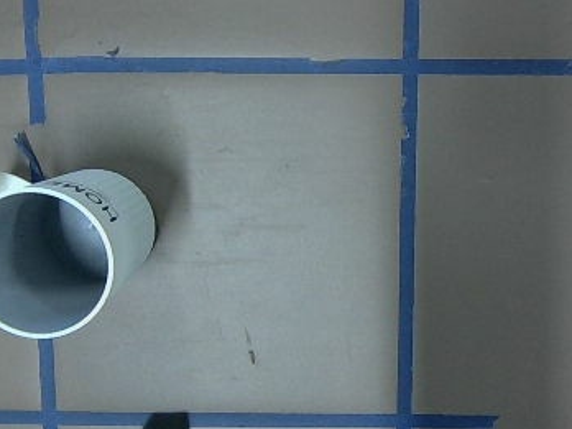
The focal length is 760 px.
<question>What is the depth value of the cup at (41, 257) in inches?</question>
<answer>19.8 inches.</answer>
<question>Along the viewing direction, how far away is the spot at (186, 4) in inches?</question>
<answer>19.0 inches.</answer>
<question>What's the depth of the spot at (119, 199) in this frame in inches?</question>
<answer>18.2 inches.</answer>
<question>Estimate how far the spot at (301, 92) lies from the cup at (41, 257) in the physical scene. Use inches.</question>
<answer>7.7 inches.</answer>
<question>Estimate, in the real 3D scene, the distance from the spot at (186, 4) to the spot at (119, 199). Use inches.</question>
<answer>5.1 inches.</answer>
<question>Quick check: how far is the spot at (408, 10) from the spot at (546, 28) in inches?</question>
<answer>3.5 inches.</answer>
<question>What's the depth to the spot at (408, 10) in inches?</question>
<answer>18.4 inches.</answer>
